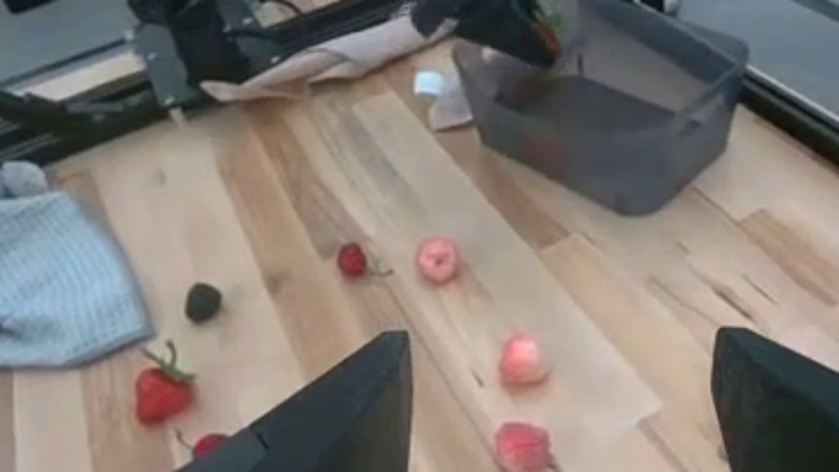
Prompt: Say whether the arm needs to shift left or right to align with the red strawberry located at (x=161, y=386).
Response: Left.

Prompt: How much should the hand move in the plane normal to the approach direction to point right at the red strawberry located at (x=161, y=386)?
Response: 21.3 centimeters to the left, 19.2 centimeters down.

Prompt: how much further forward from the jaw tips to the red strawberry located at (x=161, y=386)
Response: 29.4 centimeters.

